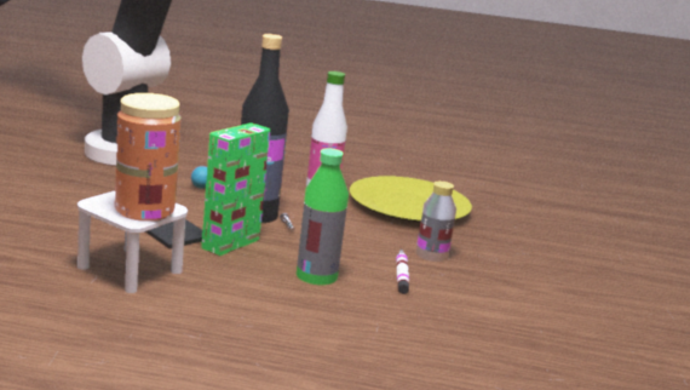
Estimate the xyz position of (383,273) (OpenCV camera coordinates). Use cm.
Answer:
(5.6, 11.5, 123.5)

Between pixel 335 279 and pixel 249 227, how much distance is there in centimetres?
16.5

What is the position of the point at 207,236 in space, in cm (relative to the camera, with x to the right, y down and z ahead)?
(-20.3, 6.2, 122.0)

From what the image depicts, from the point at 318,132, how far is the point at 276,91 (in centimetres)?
15.8

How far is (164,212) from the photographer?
1.07 m

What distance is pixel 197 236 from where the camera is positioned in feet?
4.11

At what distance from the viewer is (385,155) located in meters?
1.80

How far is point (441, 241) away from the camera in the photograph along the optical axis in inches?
50.72

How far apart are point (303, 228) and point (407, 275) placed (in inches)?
6.66

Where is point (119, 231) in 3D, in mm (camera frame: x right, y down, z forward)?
(-344, 57, 1252)

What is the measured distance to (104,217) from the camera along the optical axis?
3.493 feet

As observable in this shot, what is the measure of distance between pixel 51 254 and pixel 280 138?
0.39 m

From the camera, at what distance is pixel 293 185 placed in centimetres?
154.4

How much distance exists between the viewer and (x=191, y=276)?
1.14 meters

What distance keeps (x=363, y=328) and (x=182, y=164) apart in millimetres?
655

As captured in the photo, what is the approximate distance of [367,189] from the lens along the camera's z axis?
1541mm

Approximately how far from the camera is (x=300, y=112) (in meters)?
2.06
